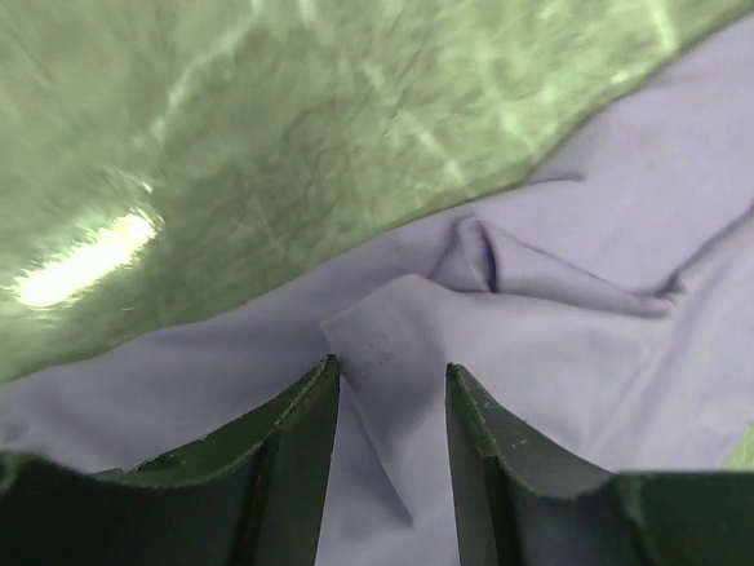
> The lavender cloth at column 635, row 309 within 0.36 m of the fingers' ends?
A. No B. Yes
B
